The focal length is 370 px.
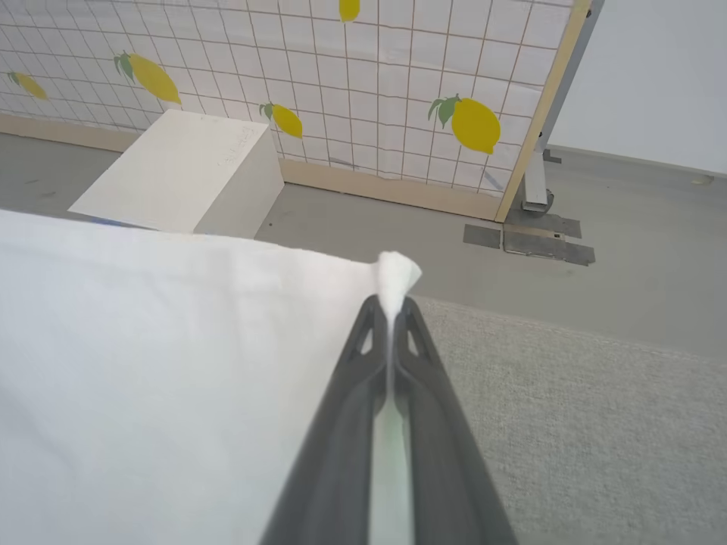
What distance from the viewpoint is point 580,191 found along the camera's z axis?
794 millimetres

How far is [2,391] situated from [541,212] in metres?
0.760

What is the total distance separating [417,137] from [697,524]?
23.88 inches

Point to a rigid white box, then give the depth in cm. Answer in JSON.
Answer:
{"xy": [182, 173], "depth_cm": 64.0}

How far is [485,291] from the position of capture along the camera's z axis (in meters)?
0.650

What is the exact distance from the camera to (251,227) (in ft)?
2.413

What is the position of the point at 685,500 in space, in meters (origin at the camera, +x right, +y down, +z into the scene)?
(0.146, 0.104, 0.159)

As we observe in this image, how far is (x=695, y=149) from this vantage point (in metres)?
0.687

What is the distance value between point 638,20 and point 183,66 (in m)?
0.762

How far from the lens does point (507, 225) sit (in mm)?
737

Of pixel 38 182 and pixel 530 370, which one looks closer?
pixel 530 370

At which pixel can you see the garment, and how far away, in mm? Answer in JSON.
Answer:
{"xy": [79, 349], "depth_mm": 201}

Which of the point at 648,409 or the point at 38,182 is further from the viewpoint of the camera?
the point at 38,182

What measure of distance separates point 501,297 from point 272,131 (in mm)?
530

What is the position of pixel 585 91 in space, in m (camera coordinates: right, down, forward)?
(0.409, -0.334, 0.665)

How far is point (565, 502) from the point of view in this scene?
15.9 centimetres

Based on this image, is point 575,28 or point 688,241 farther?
point 688,241

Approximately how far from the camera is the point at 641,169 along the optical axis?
76.4 cm

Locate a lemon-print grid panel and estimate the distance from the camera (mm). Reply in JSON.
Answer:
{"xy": [360, 90], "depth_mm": 609}

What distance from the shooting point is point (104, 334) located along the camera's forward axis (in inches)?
8.06
